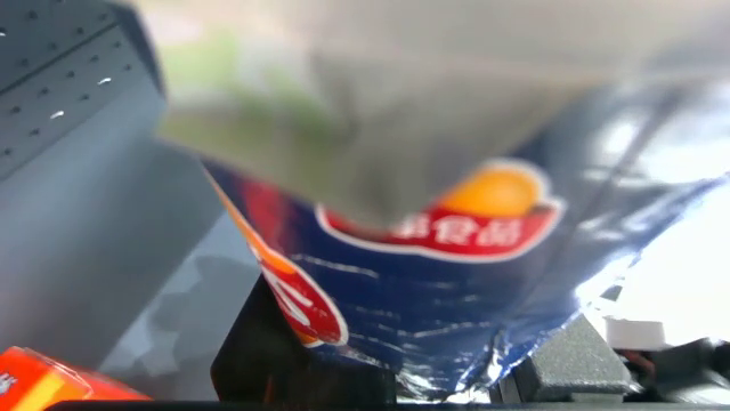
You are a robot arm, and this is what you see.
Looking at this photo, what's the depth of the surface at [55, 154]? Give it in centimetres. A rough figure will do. 31 cm
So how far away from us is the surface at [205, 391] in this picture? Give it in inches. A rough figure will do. 9 in
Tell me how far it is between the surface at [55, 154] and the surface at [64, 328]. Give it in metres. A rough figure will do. 0.16 m
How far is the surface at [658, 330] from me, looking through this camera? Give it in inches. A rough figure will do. 16 in
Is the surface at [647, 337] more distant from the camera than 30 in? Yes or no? No
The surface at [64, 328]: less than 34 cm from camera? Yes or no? Yes
